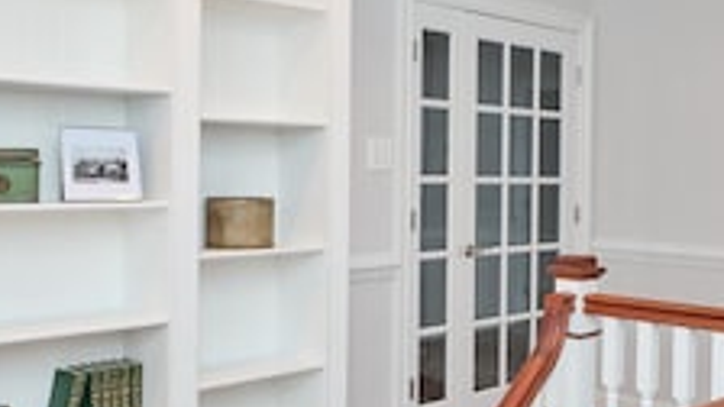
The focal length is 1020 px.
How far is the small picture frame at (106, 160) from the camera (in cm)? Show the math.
Opposite edges: (58, 166), (141, 166)
Real size ≈ 24.8 cm
Size in pixels = 141 - 58 = 83 px
Depth = focal length × real size / size in pixels = 1020 × 24.8 / 83 = 304.8 cm
